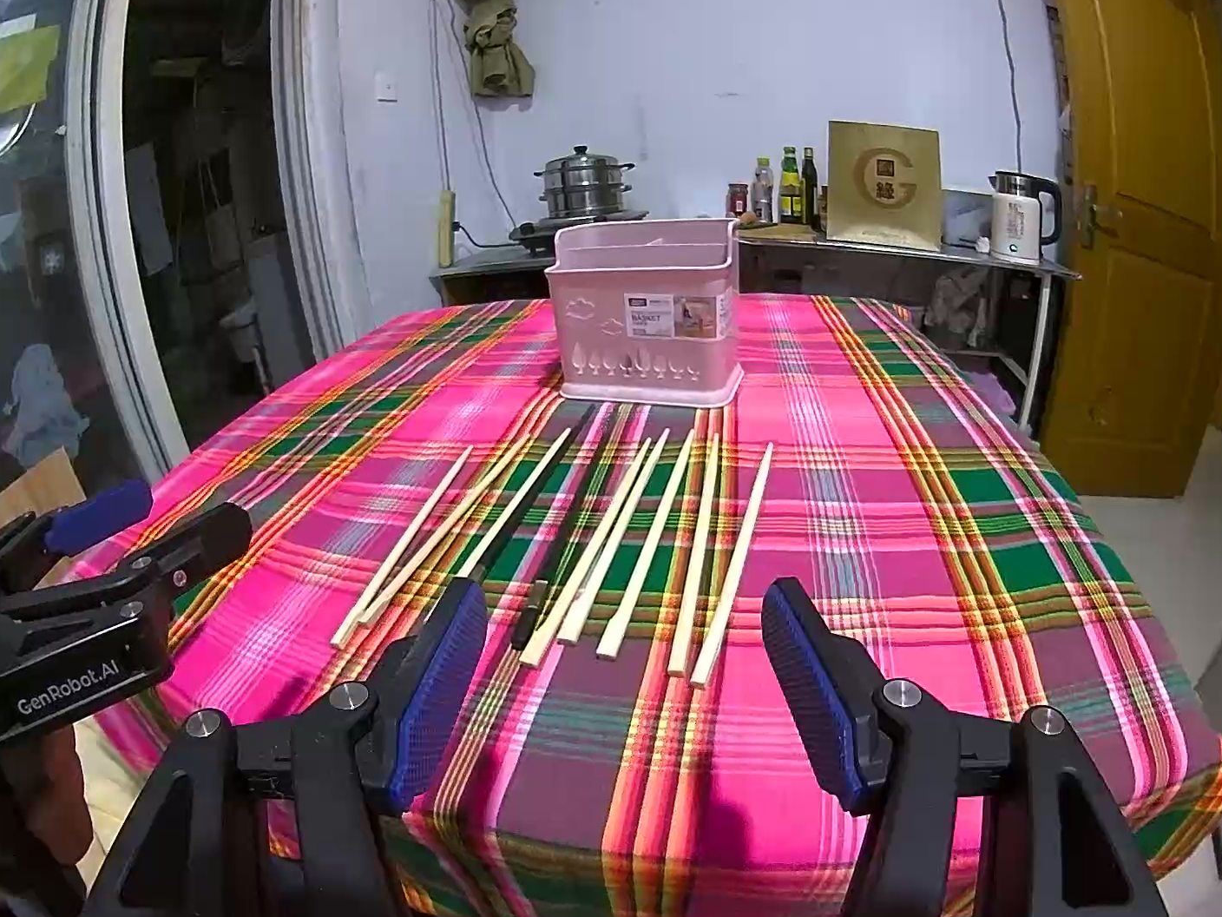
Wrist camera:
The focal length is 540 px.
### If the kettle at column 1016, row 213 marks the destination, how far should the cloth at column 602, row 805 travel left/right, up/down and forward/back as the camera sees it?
right 981 mm, up 708 mm, forward 795 mm

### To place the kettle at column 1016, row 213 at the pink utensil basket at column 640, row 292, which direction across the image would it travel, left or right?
left

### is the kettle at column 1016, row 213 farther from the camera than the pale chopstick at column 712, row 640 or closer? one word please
farther

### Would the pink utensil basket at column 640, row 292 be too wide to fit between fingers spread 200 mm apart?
no

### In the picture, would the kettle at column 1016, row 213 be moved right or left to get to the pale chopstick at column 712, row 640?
left

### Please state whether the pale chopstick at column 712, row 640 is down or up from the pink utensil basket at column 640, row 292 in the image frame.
down

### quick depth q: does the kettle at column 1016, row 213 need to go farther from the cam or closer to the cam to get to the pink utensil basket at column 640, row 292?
closer

